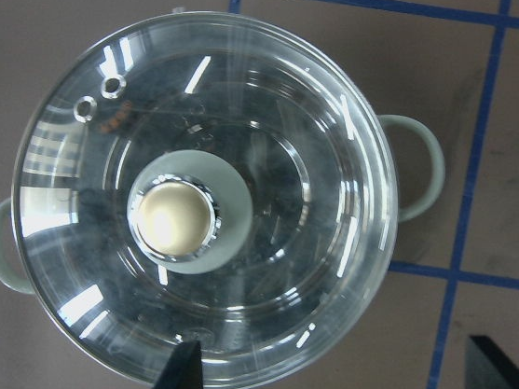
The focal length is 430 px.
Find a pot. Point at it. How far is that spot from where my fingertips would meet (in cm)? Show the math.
Where the fingertips would meet: at (330, 347), depth ≈ 16.0 cm
Pot: at (205, 197), depth ≈ 21.4 cm
Ahead = object depth - fingertip depth = 21.4 - 16.0 = 5.4 cm
Right of the fingertips ≈ -5.8 cm
Down from the fingertips ≈ -5.4 cm
Distance = √(ahead² + right² + down²) = √(5.4² + (-5.8)² + (-5.4)²) = 9.6 cm
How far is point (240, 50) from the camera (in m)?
0.27
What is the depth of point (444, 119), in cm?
38.8
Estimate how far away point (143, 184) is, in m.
0.25
